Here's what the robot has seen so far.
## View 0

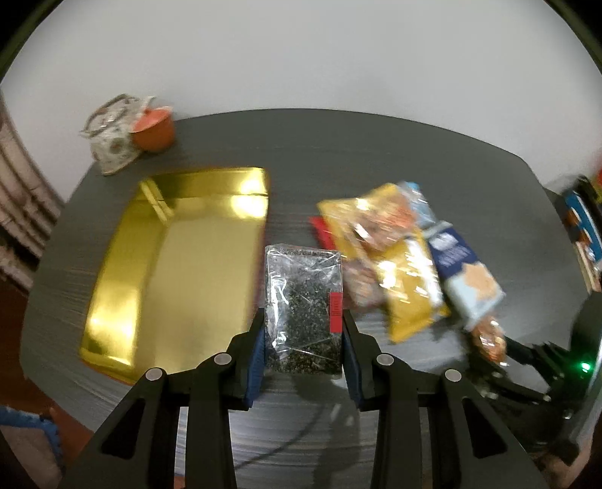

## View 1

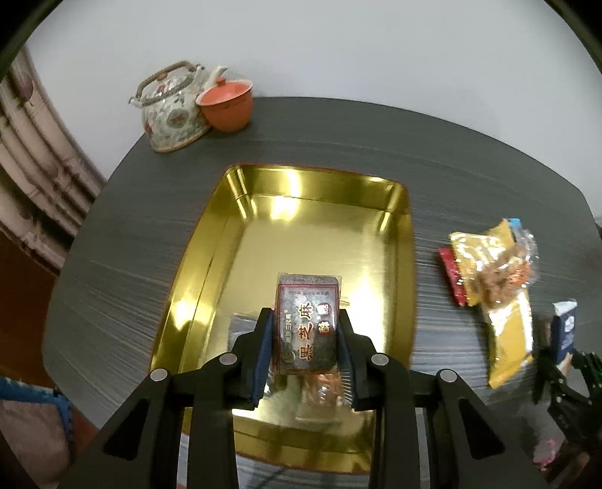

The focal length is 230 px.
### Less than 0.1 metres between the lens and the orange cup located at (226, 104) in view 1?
no

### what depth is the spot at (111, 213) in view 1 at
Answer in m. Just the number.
0.270

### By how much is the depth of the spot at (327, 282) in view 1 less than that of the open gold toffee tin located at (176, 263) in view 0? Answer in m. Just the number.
0.121

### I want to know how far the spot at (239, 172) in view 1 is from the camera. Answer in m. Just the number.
0.220

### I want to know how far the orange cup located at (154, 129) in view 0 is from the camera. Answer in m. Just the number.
0.303

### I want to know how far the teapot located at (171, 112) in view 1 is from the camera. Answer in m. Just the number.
0.271

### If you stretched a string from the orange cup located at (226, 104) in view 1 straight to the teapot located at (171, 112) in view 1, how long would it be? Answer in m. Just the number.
0.092

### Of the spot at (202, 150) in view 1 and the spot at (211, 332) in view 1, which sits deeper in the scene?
spot at (202, 150) in view 1

